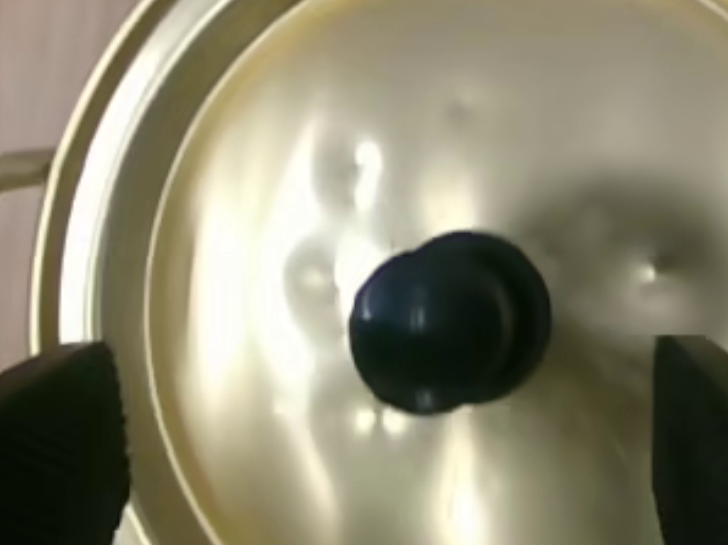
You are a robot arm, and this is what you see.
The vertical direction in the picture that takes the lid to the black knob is down.
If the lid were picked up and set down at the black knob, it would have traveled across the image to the left.
